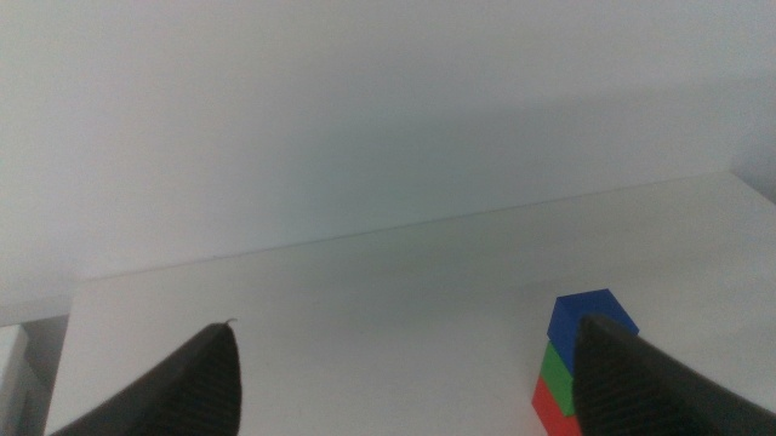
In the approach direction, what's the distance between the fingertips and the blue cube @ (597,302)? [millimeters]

312 millimeters

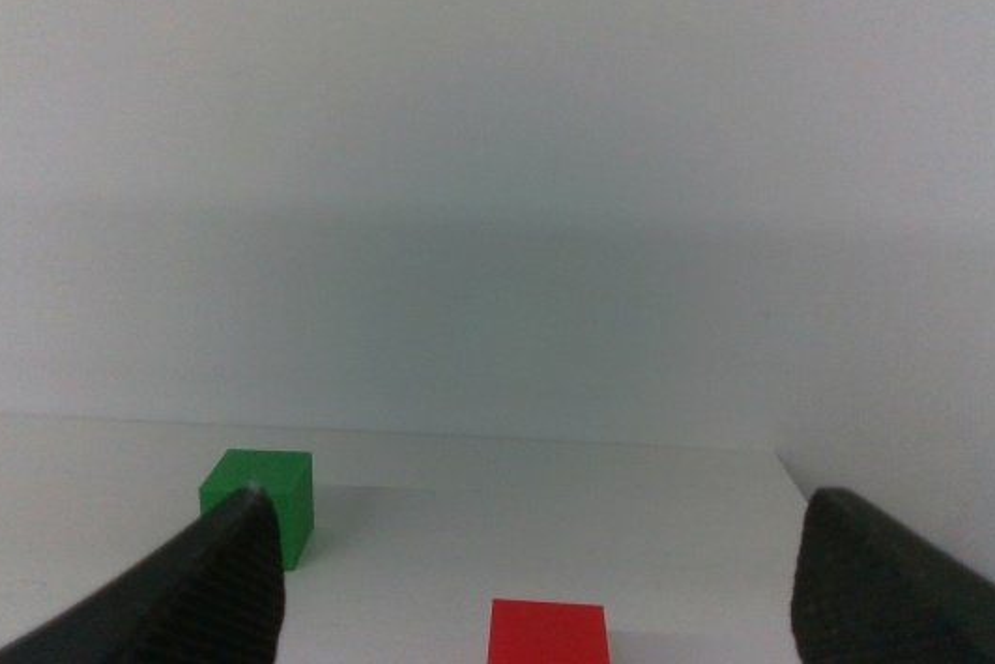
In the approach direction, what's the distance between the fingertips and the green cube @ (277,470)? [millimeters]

333 millimeters

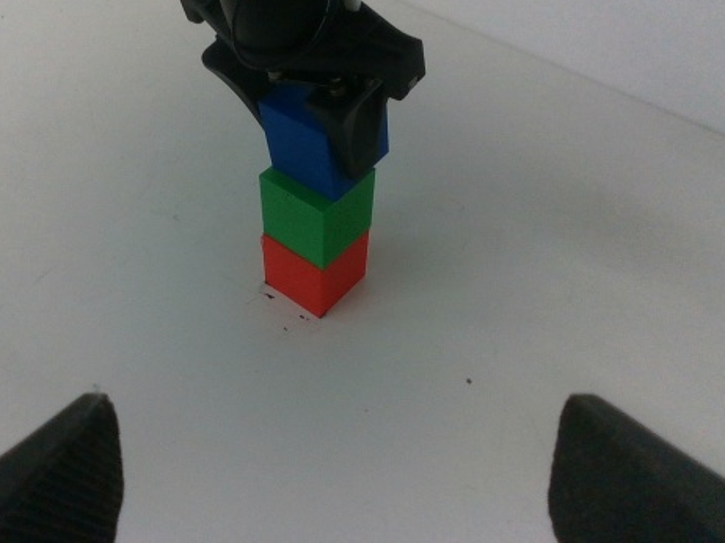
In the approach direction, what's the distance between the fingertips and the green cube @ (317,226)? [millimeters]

286 millimeters

